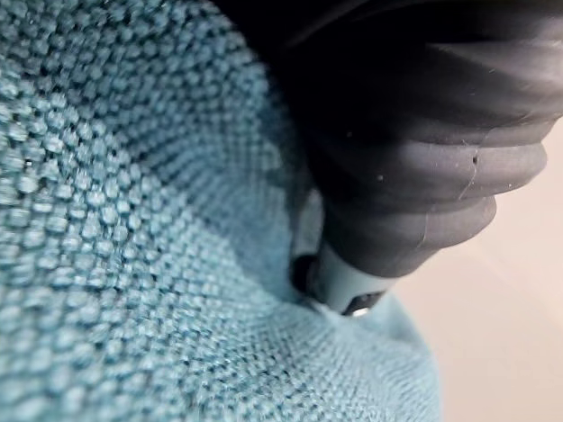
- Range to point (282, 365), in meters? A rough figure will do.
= 0.07
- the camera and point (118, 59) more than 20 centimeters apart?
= No
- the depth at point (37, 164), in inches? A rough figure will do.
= 2
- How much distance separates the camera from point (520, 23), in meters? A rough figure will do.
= 0.06
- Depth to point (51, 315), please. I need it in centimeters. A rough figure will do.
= 5
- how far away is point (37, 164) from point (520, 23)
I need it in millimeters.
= 102
